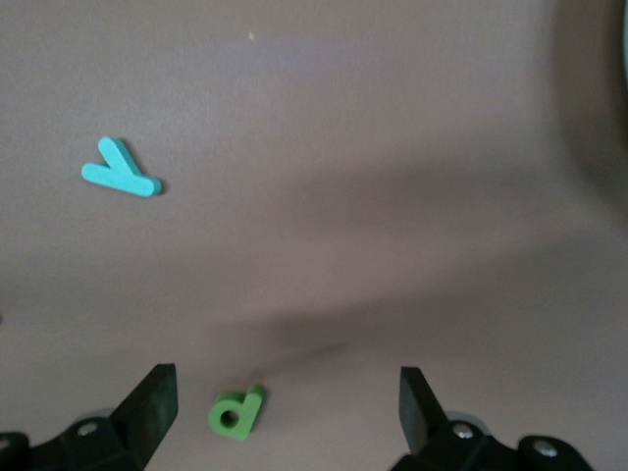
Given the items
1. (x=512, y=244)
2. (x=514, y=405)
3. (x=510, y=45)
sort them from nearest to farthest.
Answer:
(x=510, y=45) < (x=512, y=244) < (x=514, y=405)

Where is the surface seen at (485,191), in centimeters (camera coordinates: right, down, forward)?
(8.0, -2.1, 17.9)

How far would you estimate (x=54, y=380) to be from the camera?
0.213 m

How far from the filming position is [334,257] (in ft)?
0.620

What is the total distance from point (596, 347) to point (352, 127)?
0.554 feet

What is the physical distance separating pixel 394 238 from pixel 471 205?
39mm

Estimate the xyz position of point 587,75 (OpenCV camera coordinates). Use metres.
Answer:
(0.118, -0.071, 0.164)

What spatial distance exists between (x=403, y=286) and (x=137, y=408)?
0.127 meters

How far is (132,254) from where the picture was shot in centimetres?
19.3

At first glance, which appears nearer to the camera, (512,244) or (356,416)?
(512,244)

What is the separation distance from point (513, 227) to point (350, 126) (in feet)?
0.302

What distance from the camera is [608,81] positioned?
164mm

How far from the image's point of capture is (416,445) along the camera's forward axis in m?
0.120

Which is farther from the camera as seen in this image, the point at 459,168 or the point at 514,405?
the point at 514,405

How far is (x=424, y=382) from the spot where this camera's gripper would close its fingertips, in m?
0.058

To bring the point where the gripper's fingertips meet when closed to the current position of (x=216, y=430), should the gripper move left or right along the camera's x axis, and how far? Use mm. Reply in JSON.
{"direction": "left", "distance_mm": 44}

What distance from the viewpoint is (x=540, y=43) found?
0.532 ft

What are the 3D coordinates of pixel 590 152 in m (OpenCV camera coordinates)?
(0.125, -0.039, 0.172)

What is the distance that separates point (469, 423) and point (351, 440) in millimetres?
128

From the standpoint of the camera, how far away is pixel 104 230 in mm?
190

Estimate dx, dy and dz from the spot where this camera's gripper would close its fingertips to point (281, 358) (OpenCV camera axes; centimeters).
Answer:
(-0.8, 0.6, 4.0)

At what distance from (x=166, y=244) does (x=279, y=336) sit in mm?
75

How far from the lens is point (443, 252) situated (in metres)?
0.186

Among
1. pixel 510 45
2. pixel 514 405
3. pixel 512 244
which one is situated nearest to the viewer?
pixel 510 45

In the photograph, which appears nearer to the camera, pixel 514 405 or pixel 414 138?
pixel 414 138

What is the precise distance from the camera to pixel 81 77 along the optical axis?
17.3 centimetres

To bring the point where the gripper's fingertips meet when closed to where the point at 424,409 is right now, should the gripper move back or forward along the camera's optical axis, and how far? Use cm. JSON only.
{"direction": "back", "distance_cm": 4.8}
